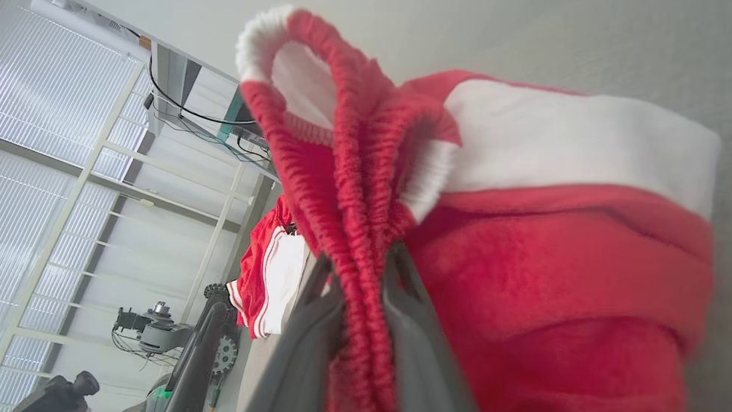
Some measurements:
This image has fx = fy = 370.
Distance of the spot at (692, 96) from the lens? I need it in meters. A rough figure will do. roughly 0.15 m
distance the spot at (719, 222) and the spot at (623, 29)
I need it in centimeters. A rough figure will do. roughly 13 cm
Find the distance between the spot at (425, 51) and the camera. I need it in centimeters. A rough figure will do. roughly 68 cm
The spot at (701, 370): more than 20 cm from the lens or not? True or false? false
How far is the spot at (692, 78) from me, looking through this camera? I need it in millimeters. roughly 153 mm
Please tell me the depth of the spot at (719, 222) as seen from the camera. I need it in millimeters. roughly 123 mm
